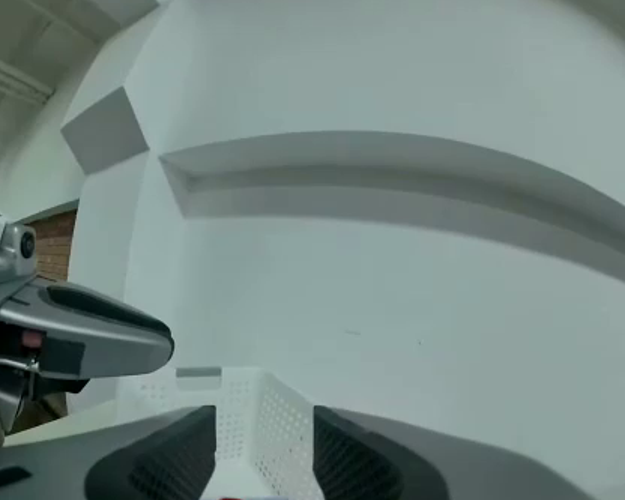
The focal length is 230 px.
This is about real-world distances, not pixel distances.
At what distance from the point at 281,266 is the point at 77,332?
53.1cm

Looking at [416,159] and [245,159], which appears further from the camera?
[245,159]

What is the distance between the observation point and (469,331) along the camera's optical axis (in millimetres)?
497

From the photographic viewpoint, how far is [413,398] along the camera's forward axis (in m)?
0.480

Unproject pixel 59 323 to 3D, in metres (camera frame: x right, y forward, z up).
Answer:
(-0.114, 0.060, -0.027)

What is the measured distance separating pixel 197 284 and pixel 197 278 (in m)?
0.019

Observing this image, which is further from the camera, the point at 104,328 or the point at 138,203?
the point at 138,203

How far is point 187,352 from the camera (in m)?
0.589

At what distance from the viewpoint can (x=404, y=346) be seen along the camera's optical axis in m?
0.512

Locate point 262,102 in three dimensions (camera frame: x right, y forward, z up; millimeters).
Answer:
(-108, 532, 371)

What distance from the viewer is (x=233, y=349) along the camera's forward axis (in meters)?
0.569

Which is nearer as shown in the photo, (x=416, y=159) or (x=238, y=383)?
(x=238, y=383)

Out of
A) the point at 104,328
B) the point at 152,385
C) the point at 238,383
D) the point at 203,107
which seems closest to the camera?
the point at 104,328

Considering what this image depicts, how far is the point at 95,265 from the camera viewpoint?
0.507 metres

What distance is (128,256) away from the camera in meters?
0.484

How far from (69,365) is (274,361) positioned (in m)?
0.545

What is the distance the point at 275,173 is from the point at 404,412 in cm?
72.2

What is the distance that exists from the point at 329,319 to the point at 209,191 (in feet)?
1.739

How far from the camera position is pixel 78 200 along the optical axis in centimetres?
69.7

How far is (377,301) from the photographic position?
543 millimetres

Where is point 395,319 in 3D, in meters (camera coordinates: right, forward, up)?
(0.204, 0.528, -0.157)

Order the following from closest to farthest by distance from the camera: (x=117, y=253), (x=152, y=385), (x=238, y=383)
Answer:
(x=152, y=385)
(x=238, y=383)
(x=117, y=253)

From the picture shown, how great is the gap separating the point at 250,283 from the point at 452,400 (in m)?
0.614
